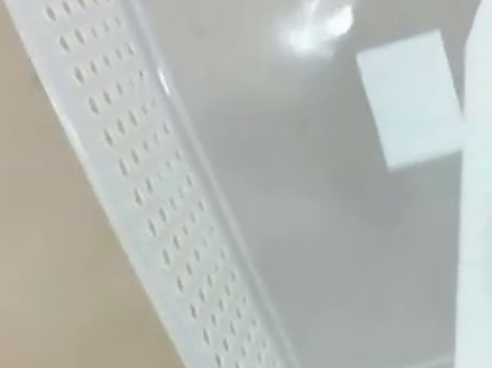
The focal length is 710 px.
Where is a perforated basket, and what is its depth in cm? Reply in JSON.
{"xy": [204, 281], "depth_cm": 27.6}
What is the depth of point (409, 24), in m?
0.27
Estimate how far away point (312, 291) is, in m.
0.33
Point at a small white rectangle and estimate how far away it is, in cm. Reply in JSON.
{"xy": [407, 97], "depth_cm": 28.0}
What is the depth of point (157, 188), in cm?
25.8
